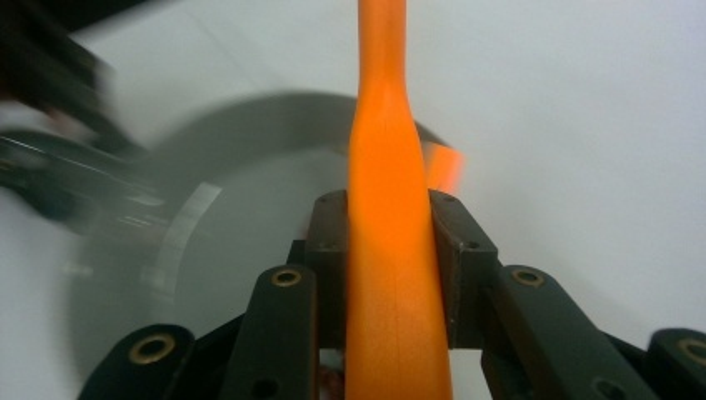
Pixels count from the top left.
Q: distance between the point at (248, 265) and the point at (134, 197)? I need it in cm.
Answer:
About 10.0 cm.
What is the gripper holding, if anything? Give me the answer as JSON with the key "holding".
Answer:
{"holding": "a long orange handle-like object"}
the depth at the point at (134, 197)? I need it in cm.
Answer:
About 22.7 cm.
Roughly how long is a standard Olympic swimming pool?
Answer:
About 50 metres.
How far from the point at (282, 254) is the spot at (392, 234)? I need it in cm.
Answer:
About 11.1 cm.
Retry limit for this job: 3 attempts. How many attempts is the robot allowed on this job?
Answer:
The robot is allowed 3 attempts.
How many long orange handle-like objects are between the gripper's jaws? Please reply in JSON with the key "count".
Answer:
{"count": 1}
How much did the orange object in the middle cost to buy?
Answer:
Can't tell from the photo.
